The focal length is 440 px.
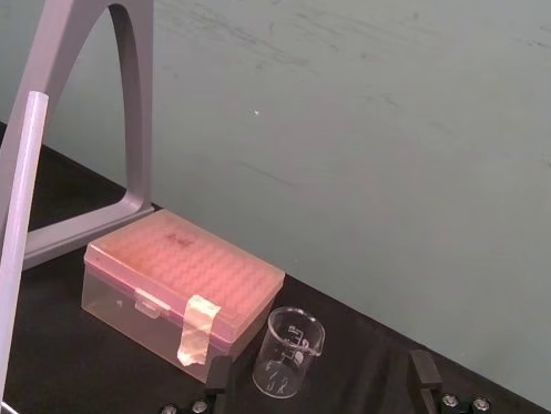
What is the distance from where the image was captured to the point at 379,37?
58.8cm

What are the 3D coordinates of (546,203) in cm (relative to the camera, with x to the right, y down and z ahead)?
(35.9, -0.5, 56.0)

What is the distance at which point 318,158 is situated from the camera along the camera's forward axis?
0.671 m

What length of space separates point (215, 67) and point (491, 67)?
402 mm

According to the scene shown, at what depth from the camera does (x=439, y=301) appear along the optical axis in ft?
2.149

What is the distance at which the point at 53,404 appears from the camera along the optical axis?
0.244 m

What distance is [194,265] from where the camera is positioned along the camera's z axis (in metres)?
0.308

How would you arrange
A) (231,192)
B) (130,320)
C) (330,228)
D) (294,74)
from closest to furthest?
(130,320)
(294,74)
(330,228)
(231,192)

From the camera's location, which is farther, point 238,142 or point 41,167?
point 238,142

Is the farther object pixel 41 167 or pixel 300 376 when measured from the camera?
pixel 41 167

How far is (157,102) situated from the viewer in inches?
29.67

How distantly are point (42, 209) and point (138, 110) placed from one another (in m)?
0.134

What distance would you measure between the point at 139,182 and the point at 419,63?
0.397m

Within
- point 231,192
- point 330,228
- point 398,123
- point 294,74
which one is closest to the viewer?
point 398,123

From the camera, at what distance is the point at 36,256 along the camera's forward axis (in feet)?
1.075

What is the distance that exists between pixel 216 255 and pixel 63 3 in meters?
0.187

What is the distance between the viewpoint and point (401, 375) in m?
0.346

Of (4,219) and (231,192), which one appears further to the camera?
(231,192)

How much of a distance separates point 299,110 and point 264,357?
448mm

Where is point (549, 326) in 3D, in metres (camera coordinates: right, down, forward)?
(0.393, 0.172, 0.601)

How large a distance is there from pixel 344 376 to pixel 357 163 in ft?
1.253

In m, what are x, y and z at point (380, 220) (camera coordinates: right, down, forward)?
(0.161, 0.020, 0.658)

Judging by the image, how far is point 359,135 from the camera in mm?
636
